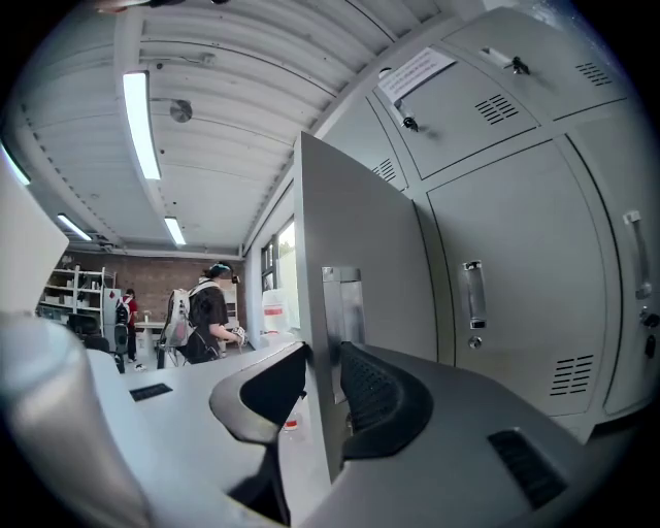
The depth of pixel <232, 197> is 83 in.
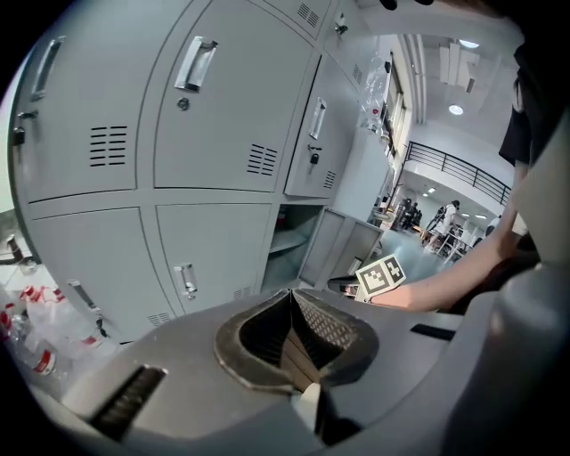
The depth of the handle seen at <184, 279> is 11 in.
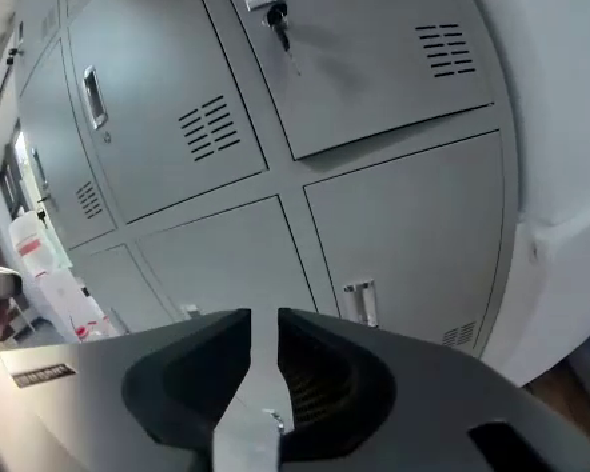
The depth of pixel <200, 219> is 10 in.
